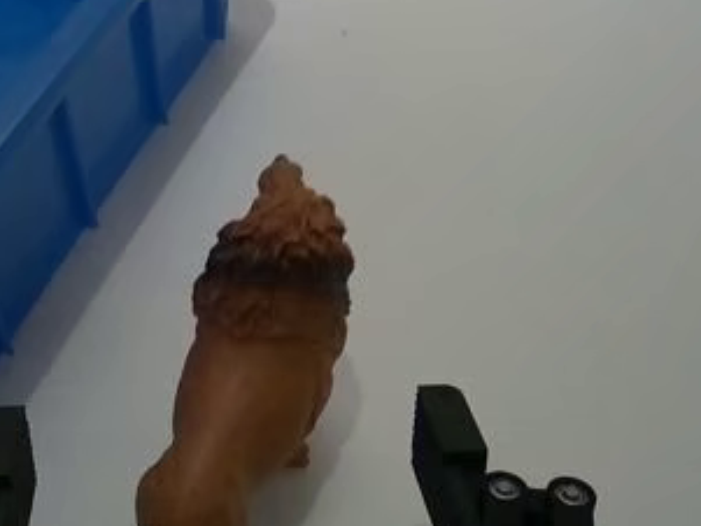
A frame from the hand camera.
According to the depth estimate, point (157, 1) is 25.6 cm from the camera.
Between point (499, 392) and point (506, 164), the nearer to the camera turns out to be point (499, 392).
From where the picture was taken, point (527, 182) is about 29.3 cm away.
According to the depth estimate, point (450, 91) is 31.5 cm from the camera.
